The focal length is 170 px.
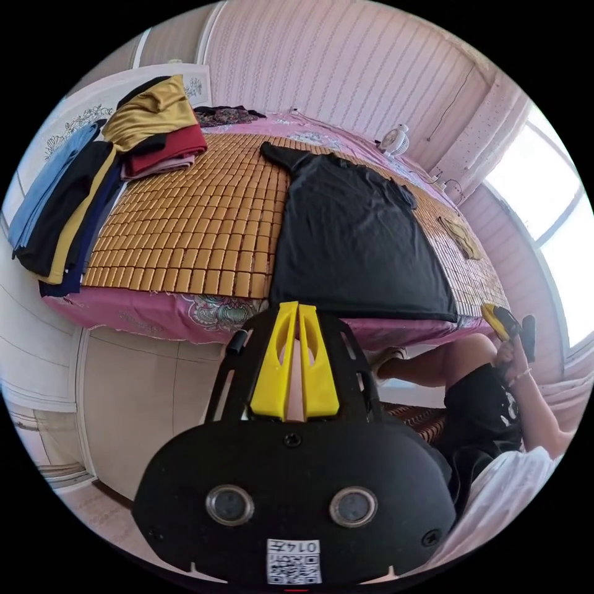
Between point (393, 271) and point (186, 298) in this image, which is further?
point (393, 271)

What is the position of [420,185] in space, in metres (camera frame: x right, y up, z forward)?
(0.845, 0.814, 0.859)

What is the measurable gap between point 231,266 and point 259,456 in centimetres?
27.2

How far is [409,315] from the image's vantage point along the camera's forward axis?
0.337 metres

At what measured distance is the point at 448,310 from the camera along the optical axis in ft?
1.193

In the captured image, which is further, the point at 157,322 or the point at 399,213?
the point at 399,213

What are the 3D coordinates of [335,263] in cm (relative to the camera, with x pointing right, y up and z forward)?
(7.0, 7.5, 32.5)

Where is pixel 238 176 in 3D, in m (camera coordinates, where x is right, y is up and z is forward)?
(-0.166, 0.352, 0.391)

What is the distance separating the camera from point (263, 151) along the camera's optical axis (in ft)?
1.520

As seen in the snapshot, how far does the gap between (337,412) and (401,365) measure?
795 mm

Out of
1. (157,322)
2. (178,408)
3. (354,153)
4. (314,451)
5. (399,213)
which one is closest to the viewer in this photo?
(314,451)

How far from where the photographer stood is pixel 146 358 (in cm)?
64.9

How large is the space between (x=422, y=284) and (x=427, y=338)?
0.200m

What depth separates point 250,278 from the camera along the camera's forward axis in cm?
27.5

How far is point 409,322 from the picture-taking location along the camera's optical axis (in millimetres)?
358

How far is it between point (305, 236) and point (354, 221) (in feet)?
0.518

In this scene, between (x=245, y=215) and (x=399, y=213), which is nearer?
(x=245, y=215)

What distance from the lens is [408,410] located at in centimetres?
39.6

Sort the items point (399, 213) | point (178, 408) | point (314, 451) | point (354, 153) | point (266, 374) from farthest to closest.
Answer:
point (354, 153) > point (178, 408) > point (399, 213) > point (266, 374) > point (314, 451)

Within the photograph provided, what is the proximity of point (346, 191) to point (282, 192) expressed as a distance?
226mm

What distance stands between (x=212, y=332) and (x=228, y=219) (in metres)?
0.232

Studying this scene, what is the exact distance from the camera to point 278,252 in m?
0.298

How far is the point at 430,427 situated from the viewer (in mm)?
262
